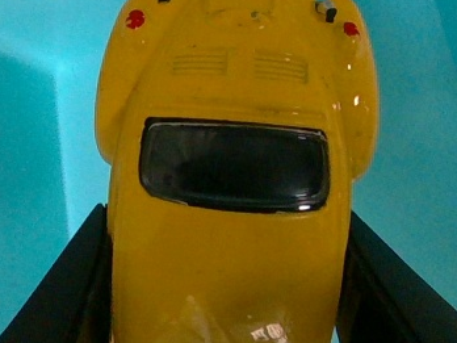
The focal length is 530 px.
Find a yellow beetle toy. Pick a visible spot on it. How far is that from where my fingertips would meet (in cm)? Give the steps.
Where the fingertips would meet: at (208, 208), depth ~ 10.2 cm
Yellow beetle toy: at (231, 195), depth ~ 7.3 cm
Ahead = object depth - fingertip depth = 7.3 - 10.2 = -2.9 cm
Right of the fingertips ~ 0.1 cm
Down from the fingertips ~ -0.8 cm
Distance = sqrt(ahead**2 + right**2 + down**2) = sqrt((-2.9)**2 + 0.1**2 + (-0.8)**2) = 3.0 cm
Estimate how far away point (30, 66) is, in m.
0.305
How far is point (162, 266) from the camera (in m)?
0.074
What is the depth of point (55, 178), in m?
0.311
